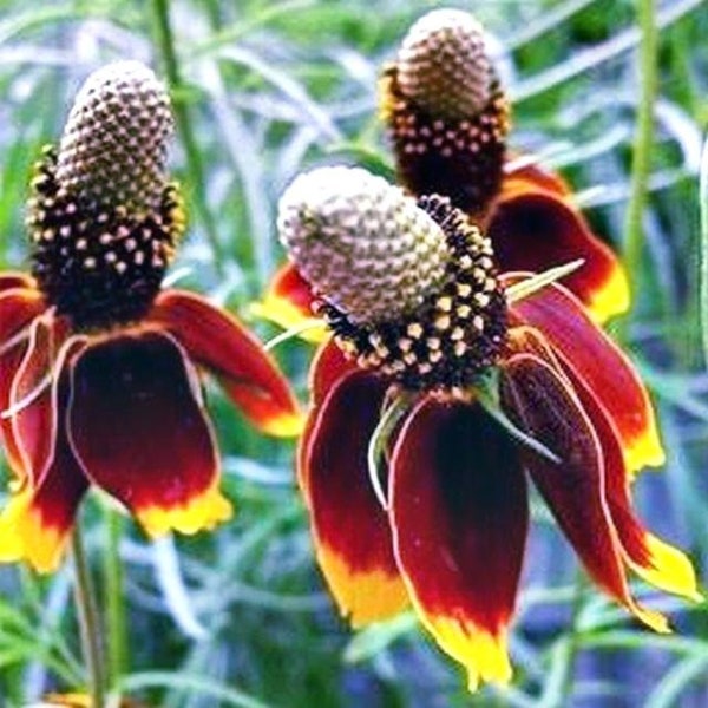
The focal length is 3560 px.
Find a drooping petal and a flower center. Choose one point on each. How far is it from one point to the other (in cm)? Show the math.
Drooping petal: at (459, 529), depth ≈ 27.1 cm
Flower center: at (107, 201), depth ≈ 30.4 cm
Gap in the image plane ≈ 3.9 cm
Depth gap = 30.4 - 27.1 = 3.3 cm
Straight-line distance = sqrt(gap in the image plane^2 + depth gap^2) = sqrt(3.9^2 + 3.3^2) = 5.1 cm
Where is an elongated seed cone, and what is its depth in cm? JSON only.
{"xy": [361, 242], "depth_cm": 25.6}
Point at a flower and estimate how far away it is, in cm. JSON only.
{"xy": [459, 421], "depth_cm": 27.8}
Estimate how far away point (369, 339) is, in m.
0.273
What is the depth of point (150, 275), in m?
0.321
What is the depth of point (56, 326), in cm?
31.7
